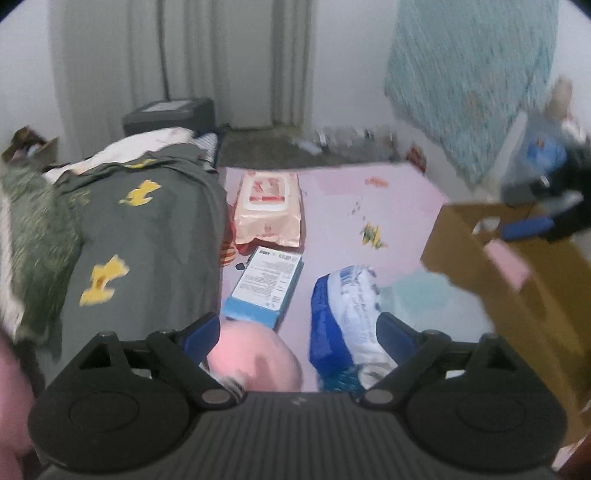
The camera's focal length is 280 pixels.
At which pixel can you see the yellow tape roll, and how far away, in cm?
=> The camera can't see the yellow tape roll from here.
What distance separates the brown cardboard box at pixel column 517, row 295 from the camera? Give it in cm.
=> approximately 23.4 centimetres
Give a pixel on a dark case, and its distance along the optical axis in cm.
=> column 170, row 115, 142.7 centimetres
